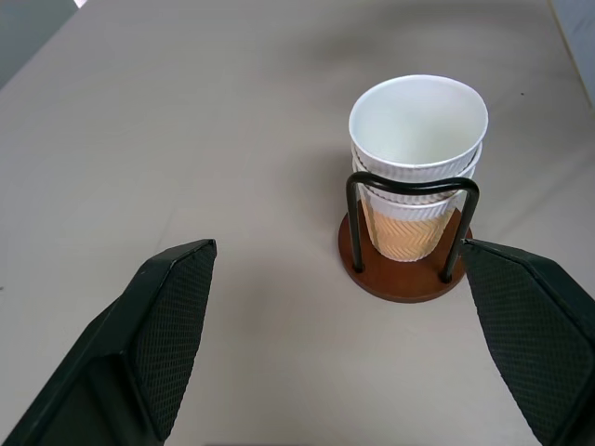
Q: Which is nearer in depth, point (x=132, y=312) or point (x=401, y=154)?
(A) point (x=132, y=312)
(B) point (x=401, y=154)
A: A
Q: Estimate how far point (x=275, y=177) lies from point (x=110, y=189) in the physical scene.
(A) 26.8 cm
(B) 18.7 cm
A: B
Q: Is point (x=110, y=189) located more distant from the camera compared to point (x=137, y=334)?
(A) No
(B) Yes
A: B
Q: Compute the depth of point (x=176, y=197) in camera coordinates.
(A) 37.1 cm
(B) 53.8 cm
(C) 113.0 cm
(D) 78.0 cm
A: A
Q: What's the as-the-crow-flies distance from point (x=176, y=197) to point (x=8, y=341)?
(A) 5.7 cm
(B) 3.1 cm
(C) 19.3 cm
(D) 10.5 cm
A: C
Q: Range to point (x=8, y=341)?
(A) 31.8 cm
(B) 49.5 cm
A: A
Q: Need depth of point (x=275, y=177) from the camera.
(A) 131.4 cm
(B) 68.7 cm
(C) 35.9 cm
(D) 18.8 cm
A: C
